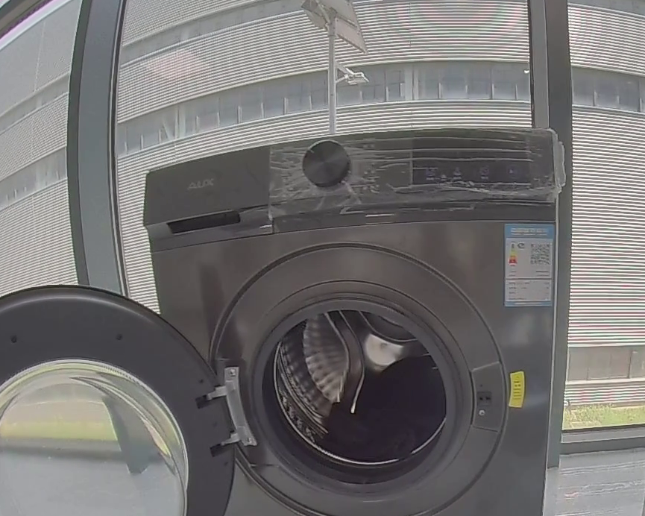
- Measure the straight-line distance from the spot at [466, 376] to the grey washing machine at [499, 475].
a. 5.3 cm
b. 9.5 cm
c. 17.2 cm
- c. 17.2 cm
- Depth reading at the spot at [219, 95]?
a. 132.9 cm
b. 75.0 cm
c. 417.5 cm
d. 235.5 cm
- a. 132.9 cm
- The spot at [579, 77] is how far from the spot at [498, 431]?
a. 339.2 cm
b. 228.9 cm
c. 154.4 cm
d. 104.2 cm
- d. 104.2 cm
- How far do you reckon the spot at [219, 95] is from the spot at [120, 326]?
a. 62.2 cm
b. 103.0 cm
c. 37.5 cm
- b. 103.0 cm
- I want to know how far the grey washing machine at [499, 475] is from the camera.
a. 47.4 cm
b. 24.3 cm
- a. 47.4 cm
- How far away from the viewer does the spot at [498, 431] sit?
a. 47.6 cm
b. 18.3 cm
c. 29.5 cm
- a. 47.6 cm
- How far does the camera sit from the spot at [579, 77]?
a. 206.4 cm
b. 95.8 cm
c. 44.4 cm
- b. 95.8 cm
